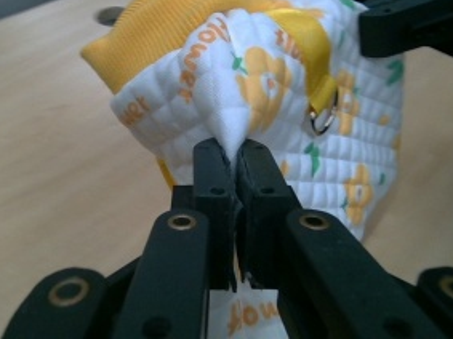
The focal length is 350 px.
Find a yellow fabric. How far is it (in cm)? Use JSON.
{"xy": [296, 21], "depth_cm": 15.2}
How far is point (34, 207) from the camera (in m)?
0.263
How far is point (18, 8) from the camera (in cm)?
141.3
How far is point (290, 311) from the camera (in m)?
0.073
